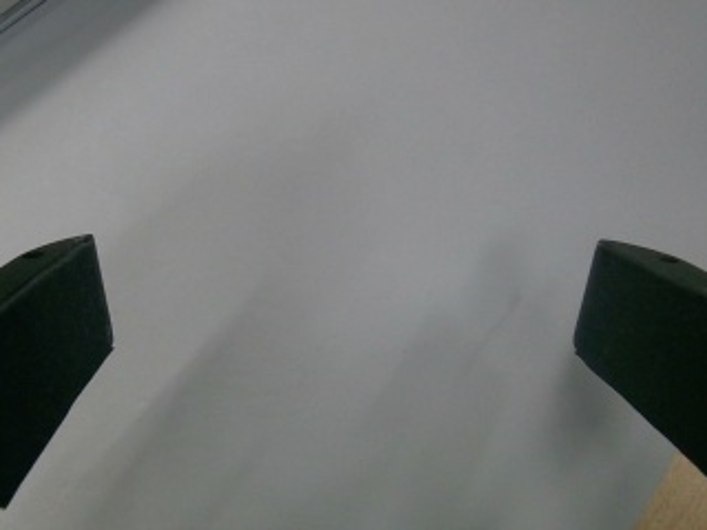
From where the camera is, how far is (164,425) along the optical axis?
11.2 cm

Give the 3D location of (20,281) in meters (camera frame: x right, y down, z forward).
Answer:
(-0.049, 0.002, 0.066)

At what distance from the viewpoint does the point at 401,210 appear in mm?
136

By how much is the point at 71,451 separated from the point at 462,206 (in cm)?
11.9

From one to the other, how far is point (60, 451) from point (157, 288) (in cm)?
4.6

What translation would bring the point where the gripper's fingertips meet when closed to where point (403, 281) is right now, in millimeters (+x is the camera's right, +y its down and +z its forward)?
(13, 2, 15)

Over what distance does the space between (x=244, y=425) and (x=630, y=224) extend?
112 millimetres

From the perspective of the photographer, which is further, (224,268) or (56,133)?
(56,133)

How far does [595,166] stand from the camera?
0.463 feet

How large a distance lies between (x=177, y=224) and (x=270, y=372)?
0.05m

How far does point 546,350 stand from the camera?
0.12 m

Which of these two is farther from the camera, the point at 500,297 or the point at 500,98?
the point at 500,98

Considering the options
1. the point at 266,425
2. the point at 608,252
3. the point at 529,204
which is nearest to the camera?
the point at 608,252

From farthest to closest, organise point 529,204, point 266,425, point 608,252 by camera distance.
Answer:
point 529,204 > point 266,425 > point 608,252

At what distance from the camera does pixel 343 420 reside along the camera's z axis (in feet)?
0.37

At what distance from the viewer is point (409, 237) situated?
0.13 metres

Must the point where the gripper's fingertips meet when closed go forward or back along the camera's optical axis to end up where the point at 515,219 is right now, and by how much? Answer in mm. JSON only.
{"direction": "forward", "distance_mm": 22}

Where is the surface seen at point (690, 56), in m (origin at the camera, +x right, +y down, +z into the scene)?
(0.103, -0.064, 0.157)

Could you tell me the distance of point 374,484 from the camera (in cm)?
10.7

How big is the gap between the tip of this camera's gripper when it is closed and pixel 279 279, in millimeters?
25

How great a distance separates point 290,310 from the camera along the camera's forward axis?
12.4cm

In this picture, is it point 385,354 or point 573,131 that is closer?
point 385,354

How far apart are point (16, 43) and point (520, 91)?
18.2cm

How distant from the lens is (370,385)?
0.381 ft

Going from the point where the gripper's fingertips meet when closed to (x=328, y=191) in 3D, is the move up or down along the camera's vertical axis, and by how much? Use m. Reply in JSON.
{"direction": "up", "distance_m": 0.024}

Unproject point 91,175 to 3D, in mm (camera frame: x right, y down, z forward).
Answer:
(-82, -28, 143)

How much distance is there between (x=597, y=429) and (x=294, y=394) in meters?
0.07
